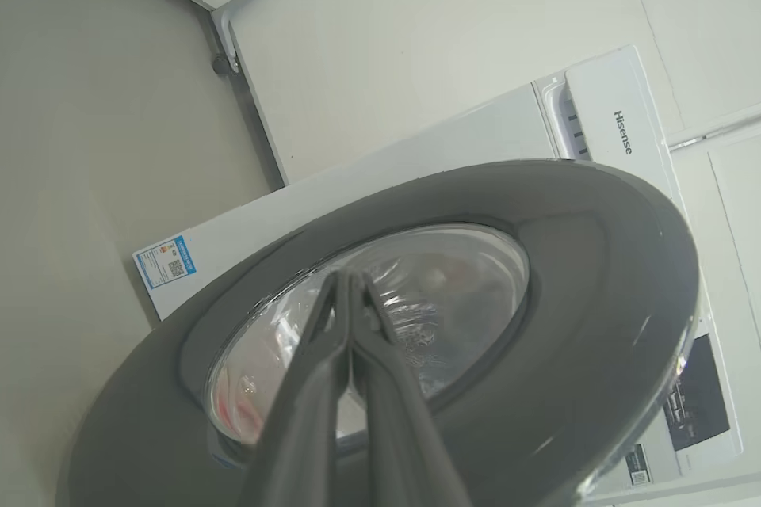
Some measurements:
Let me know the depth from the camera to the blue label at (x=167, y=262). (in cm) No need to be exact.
64 cm.
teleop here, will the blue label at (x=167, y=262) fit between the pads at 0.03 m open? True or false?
False.
